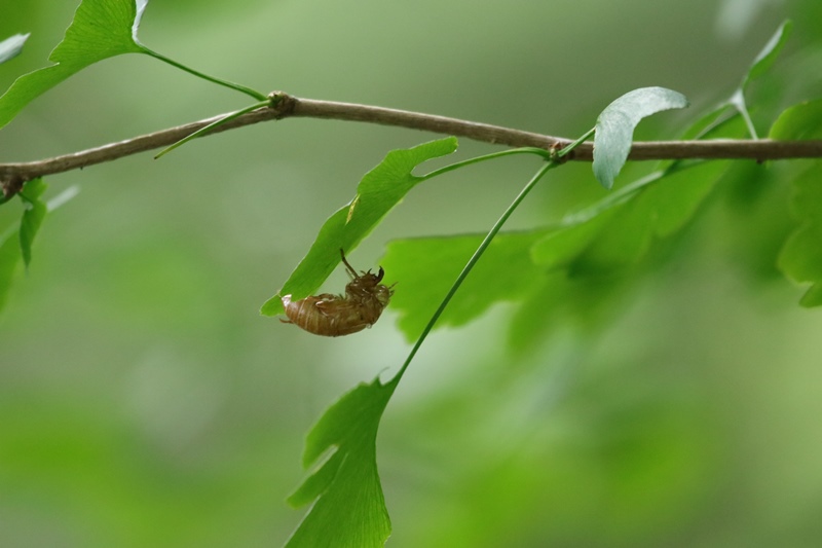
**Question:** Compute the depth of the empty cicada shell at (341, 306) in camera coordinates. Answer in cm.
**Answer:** 31.9 cm

